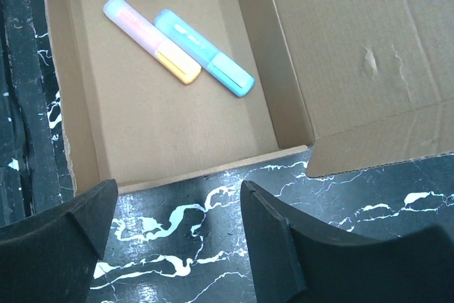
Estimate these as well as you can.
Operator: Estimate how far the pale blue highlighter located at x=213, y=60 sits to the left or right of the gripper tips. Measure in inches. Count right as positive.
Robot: +1.2
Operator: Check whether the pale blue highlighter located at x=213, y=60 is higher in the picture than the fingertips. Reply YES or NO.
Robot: YES
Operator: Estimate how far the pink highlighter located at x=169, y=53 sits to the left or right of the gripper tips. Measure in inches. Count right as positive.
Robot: -0.4
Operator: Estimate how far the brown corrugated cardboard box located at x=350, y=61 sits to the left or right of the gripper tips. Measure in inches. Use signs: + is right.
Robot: +4.7
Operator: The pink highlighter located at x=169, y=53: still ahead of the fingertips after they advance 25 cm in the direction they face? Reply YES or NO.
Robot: NO
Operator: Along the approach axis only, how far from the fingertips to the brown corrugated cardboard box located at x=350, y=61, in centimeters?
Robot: 8.5
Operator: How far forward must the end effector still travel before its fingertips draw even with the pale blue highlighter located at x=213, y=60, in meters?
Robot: 0.157
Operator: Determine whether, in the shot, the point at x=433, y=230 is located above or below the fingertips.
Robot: below
